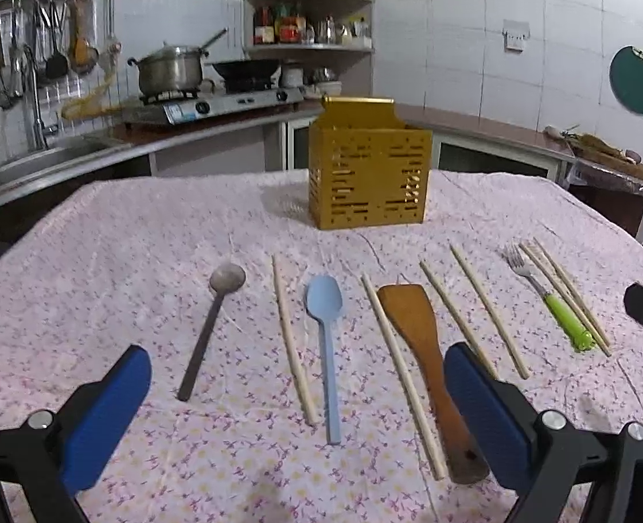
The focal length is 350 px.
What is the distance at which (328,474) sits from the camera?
182mm

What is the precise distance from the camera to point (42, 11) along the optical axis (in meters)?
0.704

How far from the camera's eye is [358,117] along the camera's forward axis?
1.525 feet

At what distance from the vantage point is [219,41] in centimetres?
153.0

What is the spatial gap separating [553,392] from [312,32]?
1.979m

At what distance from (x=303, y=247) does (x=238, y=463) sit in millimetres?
269

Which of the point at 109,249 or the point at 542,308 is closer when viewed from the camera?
the point at 542,308

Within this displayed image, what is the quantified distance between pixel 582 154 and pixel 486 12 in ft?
2.914

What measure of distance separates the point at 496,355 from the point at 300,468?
184 mm

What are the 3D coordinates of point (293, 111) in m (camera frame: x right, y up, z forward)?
(-0.112, 0.628, 1.385)

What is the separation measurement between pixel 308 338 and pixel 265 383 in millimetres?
58

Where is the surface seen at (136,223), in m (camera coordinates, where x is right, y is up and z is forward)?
(-0.259, 0.052, 0.445)

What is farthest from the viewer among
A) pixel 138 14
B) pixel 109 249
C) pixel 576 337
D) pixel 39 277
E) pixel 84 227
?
pixel 138 14

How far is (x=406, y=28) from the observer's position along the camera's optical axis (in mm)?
1621

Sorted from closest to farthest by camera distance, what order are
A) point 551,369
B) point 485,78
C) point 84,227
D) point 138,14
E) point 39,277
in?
1. point 551,369
2. point 39,277
3. point 84,227
4. point 138,14
5. point 485,78

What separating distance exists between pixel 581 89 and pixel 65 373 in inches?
80.72

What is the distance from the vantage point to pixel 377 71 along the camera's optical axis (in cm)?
184.7

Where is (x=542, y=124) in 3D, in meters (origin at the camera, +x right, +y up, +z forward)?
(1.154, 0.678, 1.461)

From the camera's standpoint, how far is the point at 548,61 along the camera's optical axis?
1.286 metres

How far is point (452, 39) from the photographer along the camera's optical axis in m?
1.522

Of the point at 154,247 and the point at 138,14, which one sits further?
the point at 138,14

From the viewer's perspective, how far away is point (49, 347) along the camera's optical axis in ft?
0.771

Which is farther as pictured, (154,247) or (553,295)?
(154,247)
